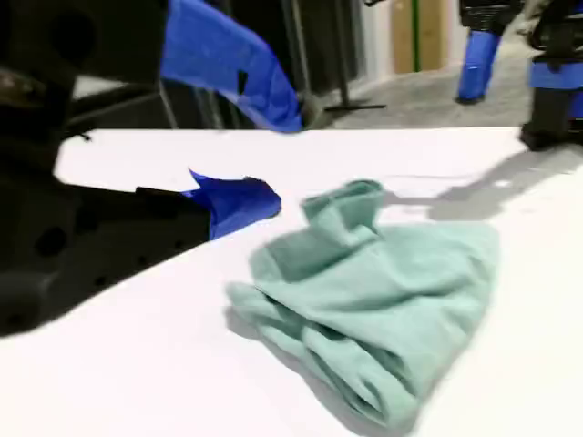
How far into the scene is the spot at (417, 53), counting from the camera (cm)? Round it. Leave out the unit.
255
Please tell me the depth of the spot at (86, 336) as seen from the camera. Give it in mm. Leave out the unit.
250
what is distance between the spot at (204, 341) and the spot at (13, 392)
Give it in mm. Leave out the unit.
108
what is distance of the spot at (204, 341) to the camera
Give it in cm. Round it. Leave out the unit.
22
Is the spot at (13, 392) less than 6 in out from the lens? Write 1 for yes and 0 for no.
0
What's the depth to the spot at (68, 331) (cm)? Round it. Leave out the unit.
26
